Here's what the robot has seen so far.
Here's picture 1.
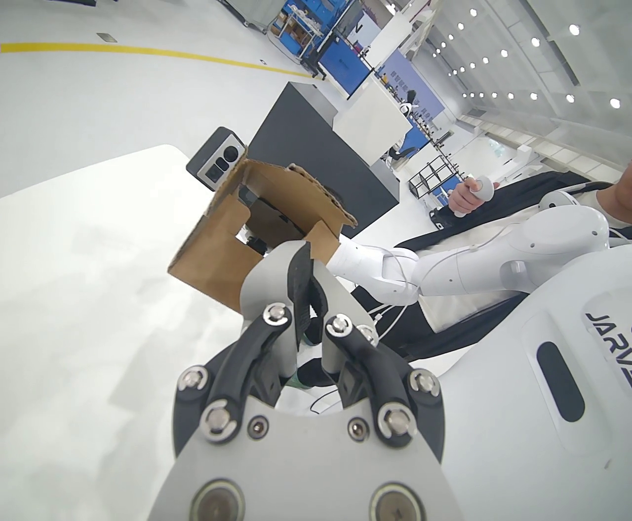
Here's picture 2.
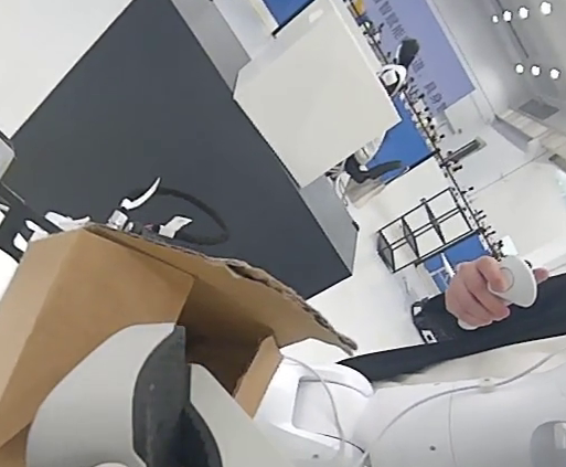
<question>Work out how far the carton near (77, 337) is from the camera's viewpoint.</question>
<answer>around 0.141 metres</answer>
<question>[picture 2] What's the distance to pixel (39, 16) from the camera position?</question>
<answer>around 2.676 metres</answer>
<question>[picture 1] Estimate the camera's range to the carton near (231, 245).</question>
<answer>around 0.142 metres</answer>
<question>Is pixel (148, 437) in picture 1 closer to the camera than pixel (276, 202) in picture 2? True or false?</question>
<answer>true</answer>
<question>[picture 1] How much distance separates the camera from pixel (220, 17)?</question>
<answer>around 3.689 metres</answer>
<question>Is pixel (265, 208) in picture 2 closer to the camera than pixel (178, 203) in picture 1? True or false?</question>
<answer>false</answer>
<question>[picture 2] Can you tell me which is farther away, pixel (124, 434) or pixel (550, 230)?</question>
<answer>pixel (550, 230)</answer>
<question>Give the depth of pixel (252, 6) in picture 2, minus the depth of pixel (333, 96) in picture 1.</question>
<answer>1.597 metres</answer>
